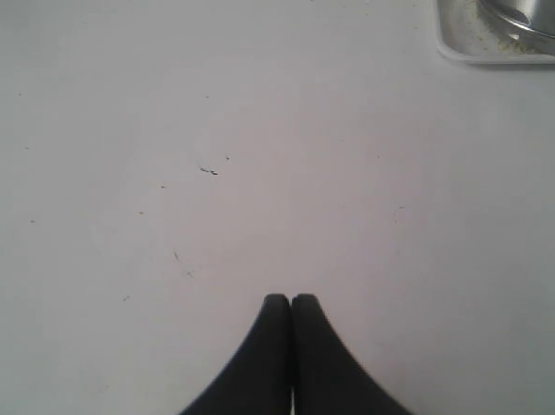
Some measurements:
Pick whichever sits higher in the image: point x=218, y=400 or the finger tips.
The finger tips
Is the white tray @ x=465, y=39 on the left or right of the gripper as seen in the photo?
Right
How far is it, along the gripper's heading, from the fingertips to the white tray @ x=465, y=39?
31.0 centimetres
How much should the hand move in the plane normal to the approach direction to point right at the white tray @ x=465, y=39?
Right 15.0 centimetres / up 6.4 centimetres
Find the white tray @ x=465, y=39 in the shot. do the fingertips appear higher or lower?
Lower
